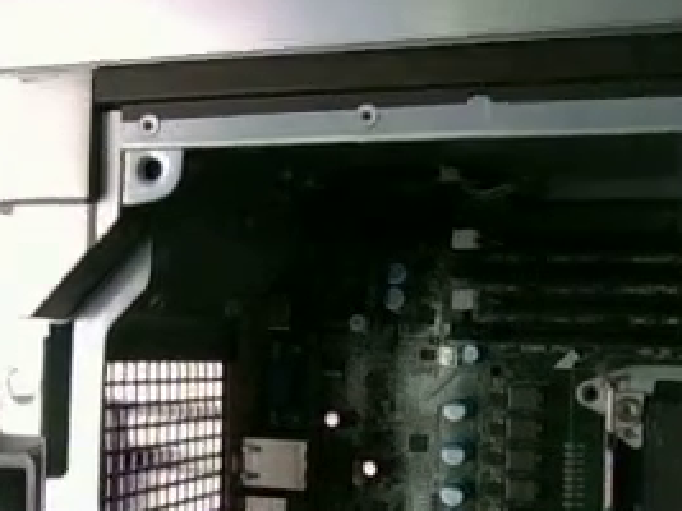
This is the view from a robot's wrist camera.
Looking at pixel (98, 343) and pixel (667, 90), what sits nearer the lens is pixel (667, 90).
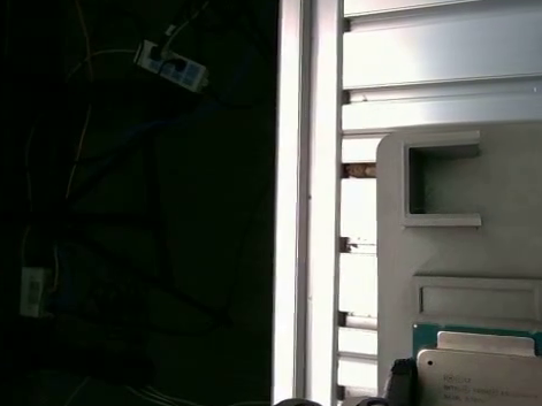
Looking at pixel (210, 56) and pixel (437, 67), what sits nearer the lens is pixel (437, 67).
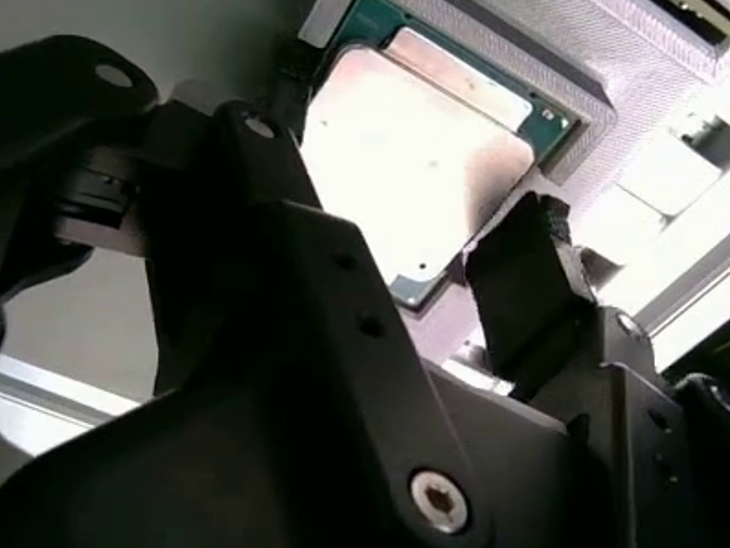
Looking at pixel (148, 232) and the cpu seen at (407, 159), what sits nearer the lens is pixel (148, 232).
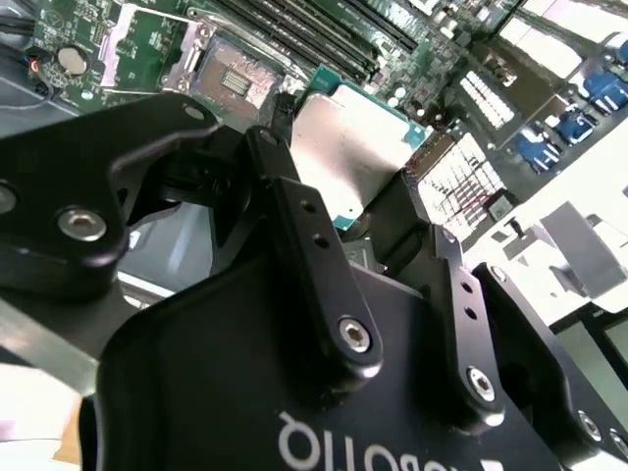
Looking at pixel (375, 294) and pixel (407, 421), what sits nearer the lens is pixel (407, 421).
